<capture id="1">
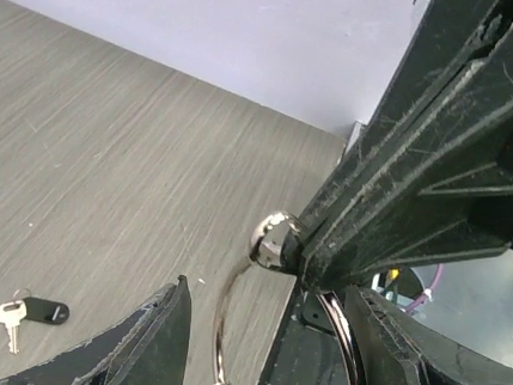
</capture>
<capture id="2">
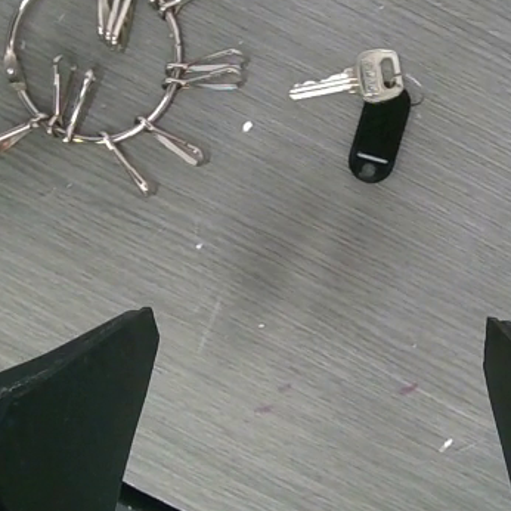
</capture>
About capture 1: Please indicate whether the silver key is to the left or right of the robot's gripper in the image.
left
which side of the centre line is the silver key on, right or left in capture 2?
right
